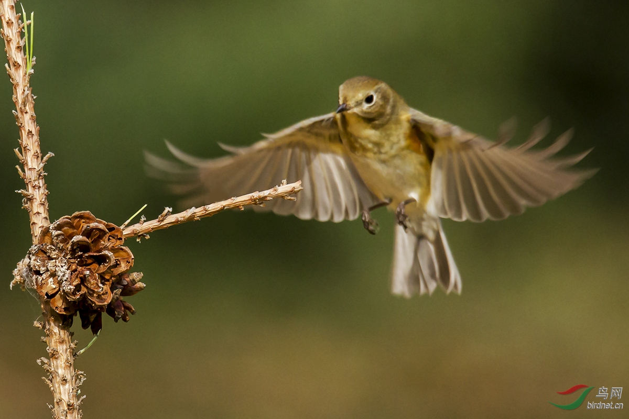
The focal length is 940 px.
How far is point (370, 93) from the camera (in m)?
0.534
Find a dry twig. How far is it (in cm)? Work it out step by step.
Pixel: (210, 209)
Edge pixels: (122, 233), (302, 188)
Span in pixels = sqrt((302 - 122)^2 + (233 - 188)^2) = 186 px
Actual span ≈ 7.5 cm
Depth = focal length * actual span / span in pixels = 940 * 7.5 / 186 = 37.9 cm
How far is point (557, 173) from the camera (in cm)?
51.8
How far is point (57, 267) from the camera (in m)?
0.365
